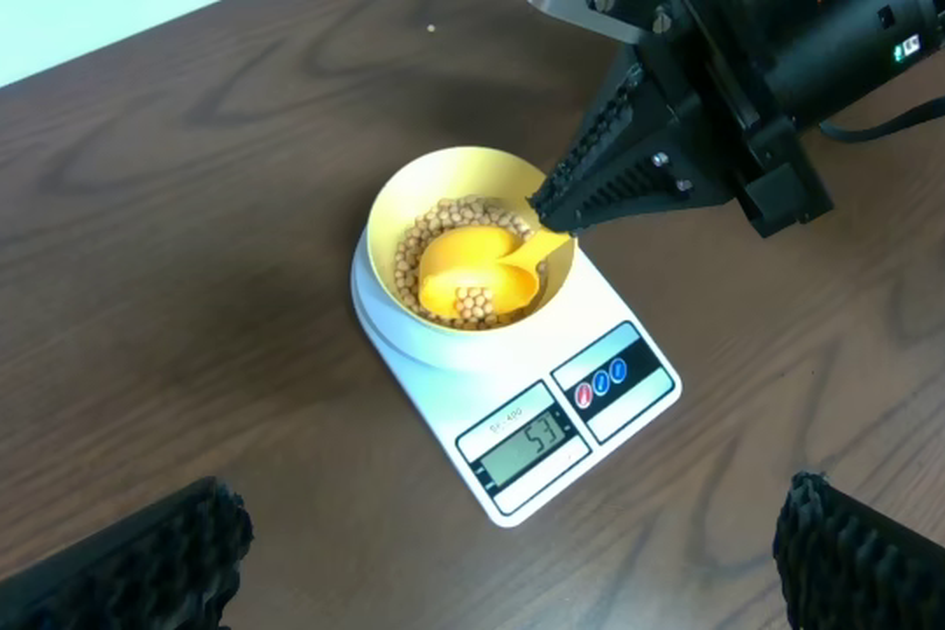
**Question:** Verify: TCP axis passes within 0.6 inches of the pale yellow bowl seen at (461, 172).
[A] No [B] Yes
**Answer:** [A]

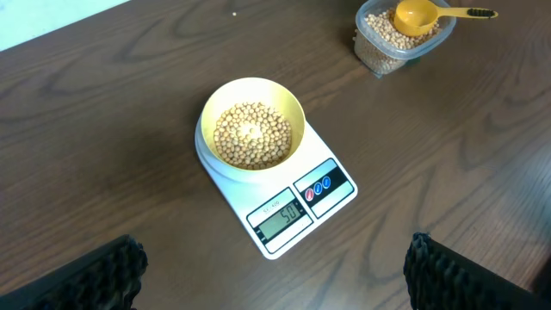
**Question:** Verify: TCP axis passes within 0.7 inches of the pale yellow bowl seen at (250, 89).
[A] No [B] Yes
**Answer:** [A]

